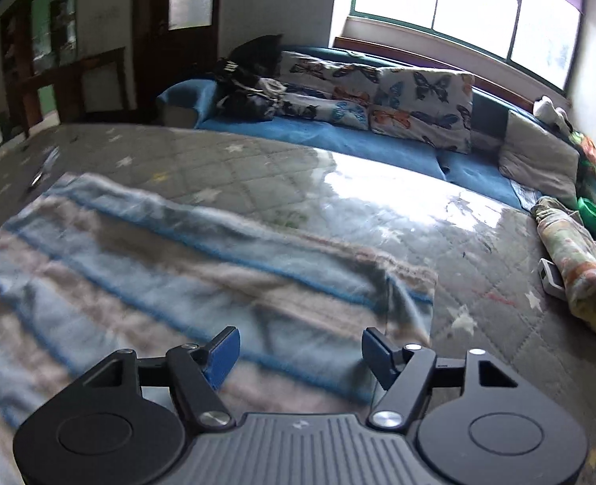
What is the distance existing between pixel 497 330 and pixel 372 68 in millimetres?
1593

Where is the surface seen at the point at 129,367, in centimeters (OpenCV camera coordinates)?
(-5.0, 3.6, 7.1)

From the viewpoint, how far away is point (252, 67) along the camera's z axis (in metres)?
1.408

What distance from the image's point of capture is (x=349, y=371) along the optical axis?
0.146 meters

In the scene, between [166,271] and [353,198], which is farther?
[353,198]

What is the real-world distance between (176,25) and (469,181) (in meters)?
2.550

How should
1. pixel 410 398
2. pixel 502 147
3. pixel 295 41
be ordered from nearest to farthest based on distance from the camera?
pixel 410 398
pixel 502 147
pixel 295 41

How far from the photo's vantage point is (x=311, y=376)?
14.4 centimetres

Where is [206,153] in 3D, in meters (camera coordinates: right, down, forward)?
(-0.111, -0.109, 0.335)

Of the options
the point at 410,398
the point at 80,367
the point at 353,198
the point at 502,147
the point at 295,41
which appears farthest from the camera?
the point at 295,41

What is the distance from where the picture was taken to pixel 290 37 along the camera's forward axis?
1.543 m

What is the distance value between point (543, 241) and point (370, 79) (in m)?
1.442

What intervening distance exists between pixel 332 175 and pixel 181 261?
0.187 metres

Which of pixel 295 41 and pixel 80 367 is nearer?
pixel 80 367

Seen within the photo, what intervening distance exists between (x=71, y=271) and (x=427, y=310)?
272 millimetres

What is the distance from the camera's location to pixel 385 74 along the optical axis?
1.364 m

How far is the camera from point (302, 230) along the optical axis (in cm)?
23.5

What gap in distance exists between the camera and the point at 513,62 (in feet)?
5.283

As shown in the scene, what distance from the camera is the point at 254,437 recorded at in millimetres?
48

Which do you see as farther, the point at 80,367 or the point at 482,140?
the point at 482,140

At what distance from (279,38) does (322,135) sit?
810 millimetres

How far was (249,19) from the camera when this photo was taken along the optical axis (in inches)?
59.48

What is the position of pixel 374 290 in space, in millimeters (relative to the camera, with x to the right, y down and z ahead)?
(51, 32, 192)
